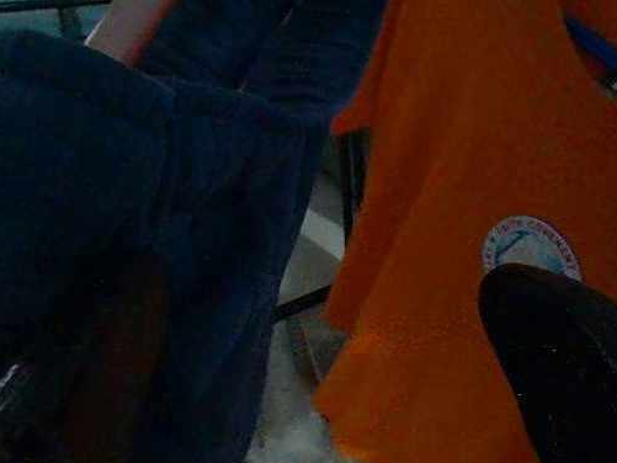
foreground pick, the surface at column 244, row 5 vs the navy garment near column 106, row 241	navy garment near column 106, row 241
deeper object, the surface at column 133, row 388 vs the surface at column 239, row 121	surface at column 239, row 121
the surface at column 143, row 165 range from camera (inches)	3.3
the surface at column 234, row 320 z-depth (inches)	5.1
distance from camera to the surface at column 8, row 350 (inches)	2.6
the surface at column 328, row 65 distance from viewpoint (inches)	7.2
